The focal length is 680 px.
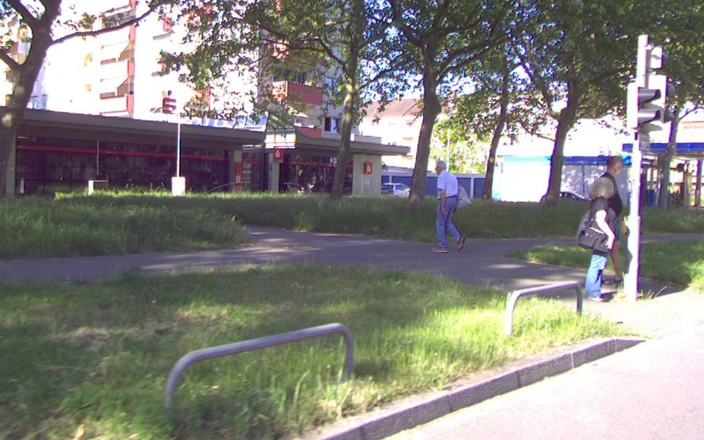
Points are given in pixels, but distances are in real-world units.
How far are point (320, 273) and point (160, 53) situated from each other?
20.3m

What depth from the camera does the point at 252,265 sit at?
9315 millimetres

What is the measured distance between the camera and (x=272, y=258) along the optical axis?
34.6 ft

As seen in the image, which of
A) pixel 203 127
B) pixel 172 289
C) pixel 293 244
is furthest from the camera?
pixel 203 127

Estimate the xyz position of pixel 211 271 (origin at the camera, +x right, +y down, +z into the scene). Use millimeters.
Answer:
(-1822, 652, 8613)

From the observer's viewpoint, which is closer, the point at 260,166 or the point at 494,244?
the point at 494,244

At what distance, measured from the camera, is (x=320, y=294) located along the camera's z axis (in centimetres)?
748

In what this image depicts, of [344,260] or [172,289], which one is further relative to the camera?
[344,260]

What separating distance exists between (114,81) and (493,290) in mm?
49881

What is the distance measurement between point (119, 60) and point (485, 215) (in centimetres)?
4009

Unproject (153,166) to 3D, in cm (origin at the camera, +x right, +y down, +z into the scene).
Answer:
(-1080, -276, 3559)

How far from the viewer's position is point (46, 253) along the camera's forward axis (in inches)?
366

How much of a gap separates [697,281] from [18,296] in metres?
10.2

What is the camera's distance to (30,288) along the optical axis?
21.7ft

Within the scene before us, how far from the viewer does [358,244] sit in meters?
13.8

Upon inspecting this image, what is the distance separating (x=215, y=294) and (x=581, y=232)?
17.4 feet

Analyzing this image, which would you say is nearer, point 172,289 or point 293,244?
point 172,289

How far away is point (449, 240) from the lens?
15.8m

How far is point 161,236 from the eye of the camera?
11.9 meters

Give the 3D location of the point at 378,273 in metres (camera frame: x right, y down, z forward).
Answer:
(0.32, 0.69, 9.33)

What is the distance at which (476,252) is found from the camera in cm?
1368

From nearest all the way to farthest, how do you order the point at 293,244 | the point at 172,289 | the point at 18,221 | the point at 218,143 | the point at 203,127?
the point at 172,289, the point at 18,221, the point at 293,244, the point at 203,127, the point at 218,143

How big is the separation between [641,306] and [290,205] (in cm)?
1382
